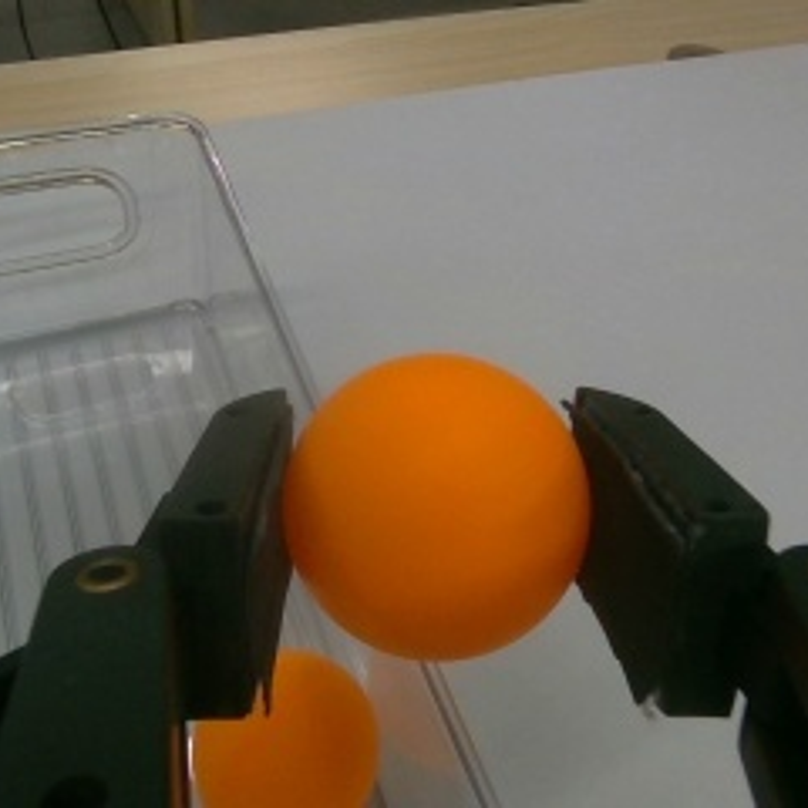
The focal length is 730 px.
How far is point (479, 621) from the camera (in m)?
0.08
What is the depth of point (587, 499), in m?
0.08
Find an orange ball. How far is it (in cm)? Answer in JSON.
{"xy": [435, 479], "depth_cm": 7.4}
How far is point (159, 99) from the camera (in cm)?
35.3
